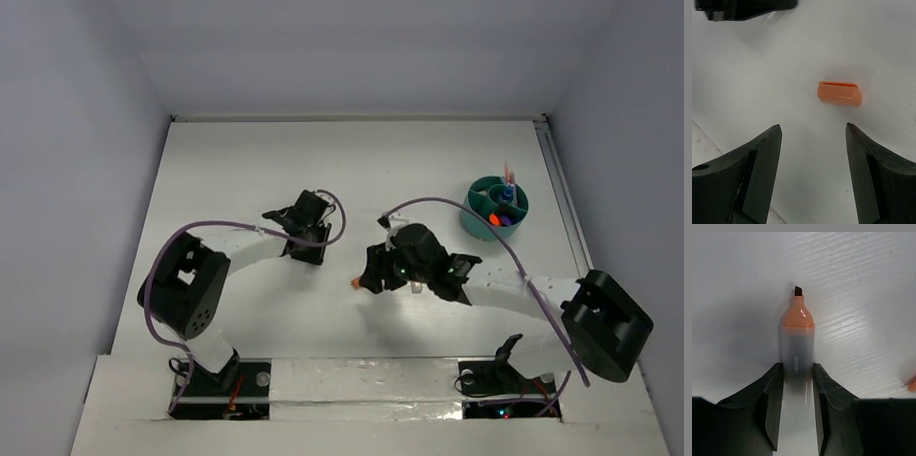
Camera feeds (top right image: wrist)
Query: Is the orange stub seen at column 840, row 93 beyond where the jaws end up after a 10 cm advance along their pointing direction? Return a boolean.
Result: false
Query: Find the left/right offset of the orange stub seen at column 840, row 93 relative to the tips of the gripper.
Result: 2.3 cm to the right
